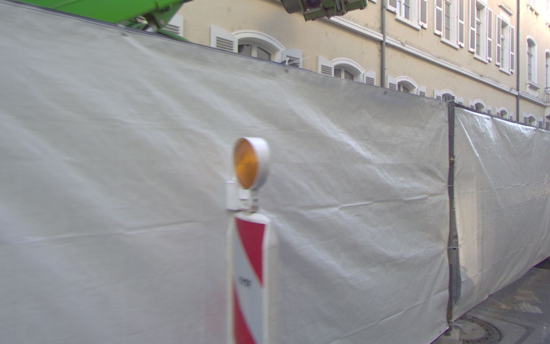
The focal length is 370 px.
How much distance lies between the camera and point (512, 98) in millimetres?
17162

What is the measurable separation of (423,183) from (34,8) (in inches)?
95.0

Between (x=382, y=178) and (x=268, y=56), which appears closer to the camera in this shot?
(x=268, y=56)

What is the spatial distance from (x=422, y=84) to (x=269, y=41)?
11.4 m

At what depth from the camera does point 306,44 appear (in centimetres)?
187

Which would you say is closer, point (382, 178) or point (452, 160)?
point (382, 178)

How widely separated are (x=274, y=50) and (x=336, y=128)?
1.66 ft

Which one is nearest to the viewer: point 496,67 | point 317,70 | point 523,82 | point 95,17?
point 95,17

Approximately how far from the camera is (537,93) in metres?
19.3

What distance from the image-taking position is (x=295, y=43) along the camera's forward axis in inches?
74.9

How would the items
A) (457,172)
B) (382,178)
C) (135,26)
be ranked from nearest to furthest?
(135,26)
(382,178)
(457,172)

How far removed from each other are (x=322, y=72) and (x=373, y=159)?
2.08ft

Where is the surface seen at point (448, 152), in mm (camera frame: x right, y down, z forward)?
(1382, -148, 2889)

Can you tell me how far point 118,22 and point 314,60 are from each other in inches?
38.7

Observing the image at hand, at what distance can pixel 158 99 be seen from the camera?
59.1 inches

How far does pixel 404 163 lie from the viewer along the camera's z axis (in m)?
2.51

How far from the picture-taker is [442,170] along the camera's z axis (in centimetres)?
283

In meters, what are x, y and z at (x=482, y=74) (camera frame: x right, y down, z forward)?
(8.46, -3.83, 14.59)

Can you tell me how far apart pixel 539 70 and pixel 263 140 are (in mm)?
23890

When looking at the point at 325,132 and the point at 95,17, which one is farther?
the point at 325,132

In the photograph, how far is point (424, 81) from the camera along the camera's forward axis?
11.9 metres

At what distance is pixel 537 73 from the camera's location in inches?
778

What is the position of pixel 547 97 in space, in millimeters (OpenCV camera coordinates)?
(15964, -4183, 20738)
